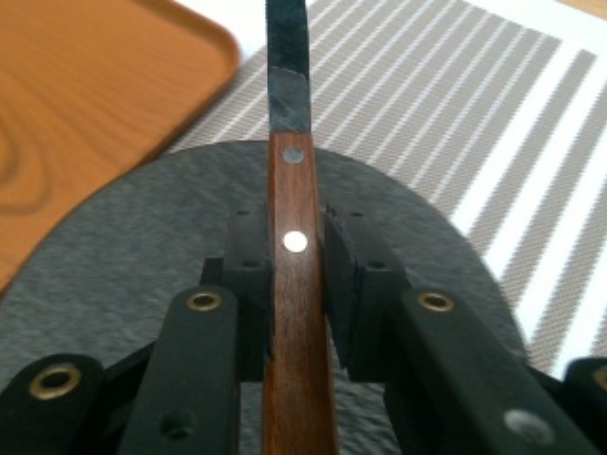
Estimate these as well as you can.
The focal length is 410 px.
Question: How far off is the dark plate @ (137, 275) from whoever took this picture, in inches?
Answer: Approx. 7 inches

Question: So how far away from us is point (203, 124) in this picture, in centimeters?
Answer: Approx. 23 centimeters

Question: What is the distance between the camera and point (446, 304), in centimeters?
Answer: Approx. 7 centimeters

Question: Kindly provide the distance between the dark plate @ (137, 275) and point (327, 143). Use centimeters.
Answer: Approx. 12 centimeters

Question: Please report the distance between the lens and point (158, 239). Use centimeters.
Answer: Approx. 18 centimeters

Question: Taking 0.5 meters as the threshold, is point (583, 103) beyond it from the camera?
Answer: No

